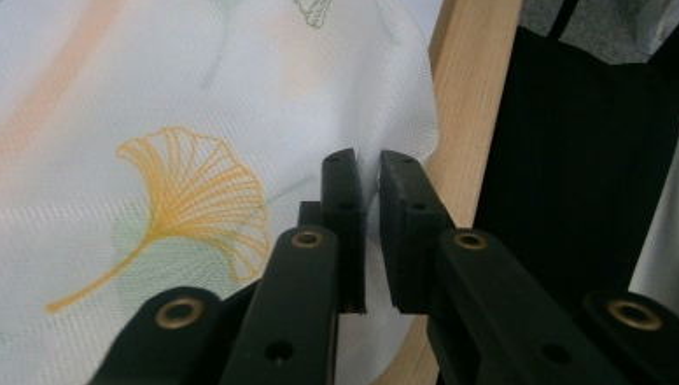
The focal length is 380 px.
Check which of pixel (476,266) and pixel (154,48) is farther from the camera.

Pixel (154,48), it's more distant.

how far away is pixel (436,158) from the camera in this shot
A rough figure will do.

It's about 140 mm away.

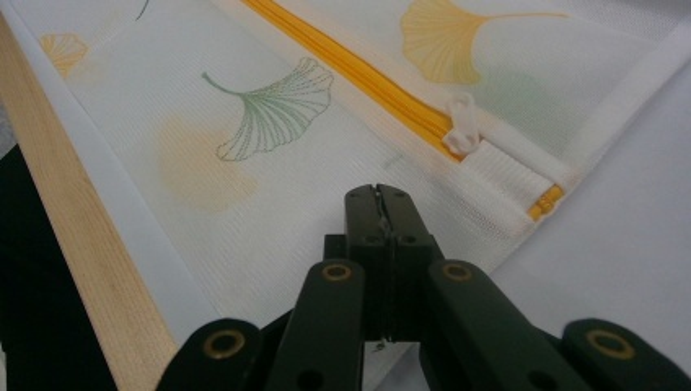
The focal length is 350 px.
Check which of pixel (250,230) and pixel (447,258) is farther from the camera.

Pixel (250,230), it's more distant.

how far away is pixel (38,284) from the camera in this shot
A rough figure will do.

It's about 159 mm away.

